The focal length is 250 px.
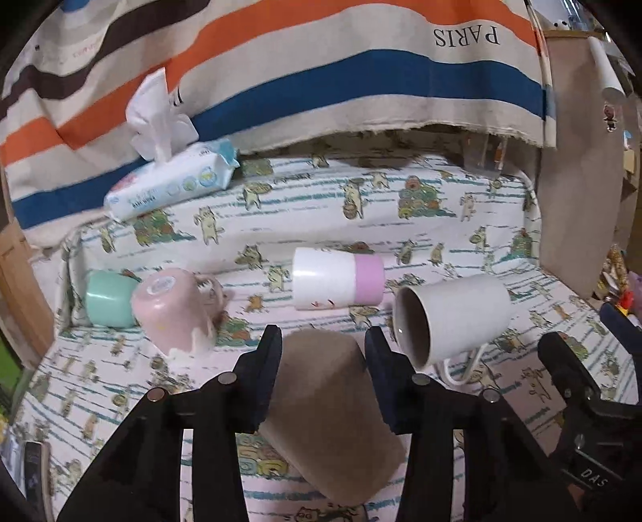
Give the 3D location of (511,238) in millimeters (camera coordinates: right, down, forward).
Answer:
(397, -63, 397)

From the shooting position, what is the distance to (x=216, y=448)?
46mm

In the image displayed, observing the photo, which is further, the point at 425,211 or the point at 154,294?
the point at 425,211

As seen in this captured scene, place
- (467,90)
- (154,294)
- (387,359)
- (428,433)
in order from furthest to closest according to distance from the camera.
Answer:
(467,90) > (154,294) > (387,359) > (428,433)

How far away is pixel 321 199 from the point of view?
1.029 ft

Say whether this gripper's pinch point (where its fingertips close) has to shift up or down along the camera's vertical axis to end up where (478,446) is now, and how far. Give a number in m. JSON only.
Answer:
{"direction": "down", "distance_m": 0.018}

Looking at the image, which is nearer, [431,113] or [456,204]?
[431,113]

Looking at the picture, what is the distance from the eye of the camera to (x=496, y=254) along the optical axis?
39.9 cm

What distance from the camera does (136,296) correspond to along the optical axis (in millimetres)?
208

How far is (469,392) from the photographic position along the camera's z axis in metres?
0.185

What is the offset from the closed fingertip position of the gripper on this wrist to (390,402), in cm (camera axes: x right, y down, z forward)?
(2.4, 1.1, -5.7)

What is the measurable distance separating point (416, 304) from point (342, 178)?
0.188 m

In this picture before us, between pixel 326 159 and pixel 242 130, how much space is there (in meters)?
0.148

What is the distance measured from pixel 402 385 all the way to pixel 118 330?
16.50 inches

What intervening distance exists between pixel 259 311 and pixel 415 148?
41.9 centimetres

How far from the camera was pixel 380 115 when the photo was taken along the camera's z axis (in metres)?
0.254

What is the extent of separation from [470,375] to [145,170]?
0.491 m

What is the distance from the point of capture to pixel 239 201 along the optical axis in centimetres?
30.2

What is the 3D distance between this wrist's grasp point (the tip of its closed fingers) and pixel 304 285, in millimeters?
148

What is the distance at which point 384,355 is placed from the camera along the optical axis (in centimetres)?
9.3

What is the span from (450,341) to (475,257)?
0.287 m

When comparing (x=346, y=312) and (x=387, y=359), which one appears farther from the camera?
(x=346, y=312)

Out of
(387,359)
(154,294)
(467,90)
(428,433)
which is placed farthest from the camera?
(467,90)

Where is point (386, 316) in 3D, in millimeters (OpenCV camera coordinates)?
(83, 60, 296)

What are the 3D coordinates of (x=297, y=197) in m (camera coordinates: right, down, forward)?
(-0.029, -0.092, 0.310)

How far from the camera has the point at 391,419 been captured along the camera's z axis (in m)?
0.069

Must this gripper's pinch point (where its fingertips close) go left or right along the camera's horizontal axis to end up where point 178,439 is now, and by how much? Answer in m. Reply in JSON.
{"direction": "left", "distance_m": 0.045}
